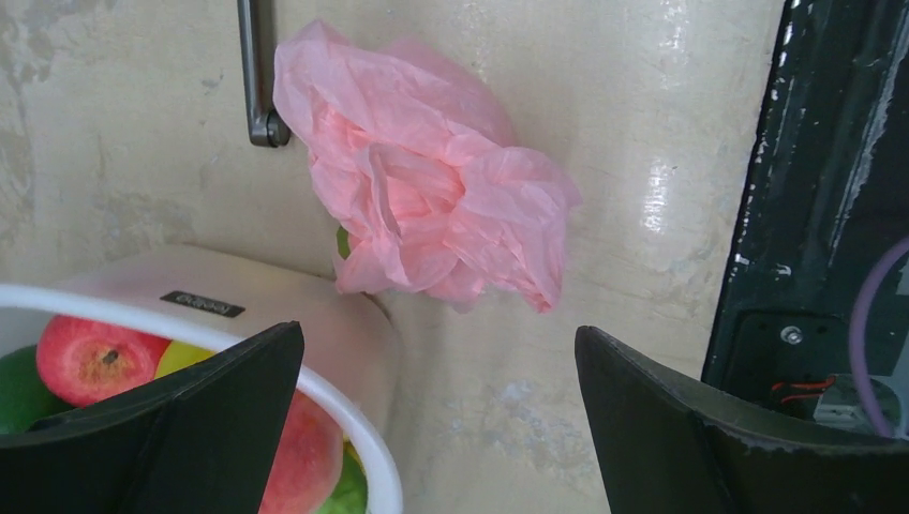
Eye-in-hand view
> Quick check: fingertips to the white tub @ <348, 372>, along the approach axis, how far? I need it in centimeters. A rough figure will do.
4 centimeters
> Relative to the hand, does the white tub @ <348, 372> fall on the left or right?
Left
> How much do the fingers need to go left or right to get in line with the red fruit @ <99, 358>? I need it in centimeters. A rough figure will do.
19 centimeters left
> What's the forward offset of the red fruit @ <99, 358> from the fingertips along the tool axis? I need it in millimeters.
47 millimeters
